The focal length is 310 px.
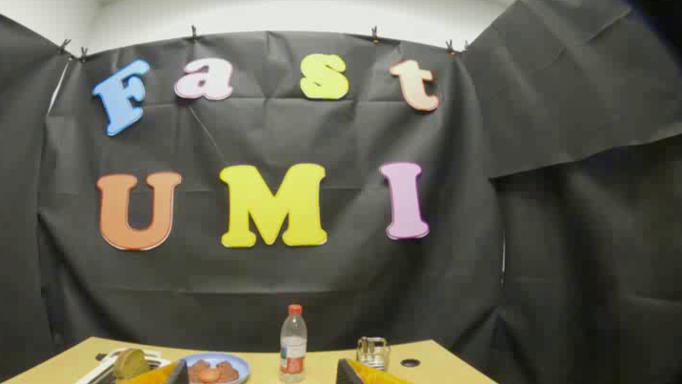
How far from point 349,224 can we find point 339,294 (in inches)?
10.83

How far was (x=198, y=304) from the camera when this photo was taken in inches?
33.35

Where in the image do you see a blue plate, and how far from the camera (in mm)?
(241, 367), 611 mm

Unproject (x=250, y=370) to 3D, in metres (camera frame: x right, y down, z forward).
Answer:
(-0.197, 0.486, 0.591)

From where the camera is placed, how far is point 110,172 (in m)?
0.86

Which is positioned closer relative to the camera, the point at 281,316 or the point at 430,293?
the point at 281,316

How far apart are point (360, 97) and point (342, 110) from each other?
0.345 ft

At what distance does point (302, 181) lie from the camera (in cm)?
103.2

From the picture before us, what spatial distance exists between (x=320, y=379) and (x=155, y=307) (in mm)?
603

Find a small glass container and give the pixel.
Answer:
(373, 352)

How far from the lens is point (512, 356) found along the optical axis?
33.34 inches

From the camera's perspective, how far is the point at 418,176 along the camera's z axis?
112.3 centimetres

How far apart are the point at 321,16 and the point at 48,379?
5.993ft

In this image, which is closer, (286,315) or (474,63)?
(286,315)

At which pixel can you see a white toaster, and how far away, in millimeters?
(92, 376), 241 millimeters

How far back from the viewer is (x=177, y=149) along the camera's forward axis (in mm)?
942

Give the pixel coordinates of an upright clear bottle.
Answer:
[293,346]

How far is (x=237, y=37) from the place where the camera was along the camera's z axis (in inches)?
43.17

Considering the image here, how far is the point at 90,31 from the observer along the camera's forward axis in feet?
3.30

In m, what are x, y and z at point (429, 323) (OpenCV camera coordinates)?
(0.361, 0.546, 1.031)

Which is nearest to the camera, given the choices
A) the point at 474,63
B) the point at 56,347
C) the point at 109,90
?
the point at 56,347
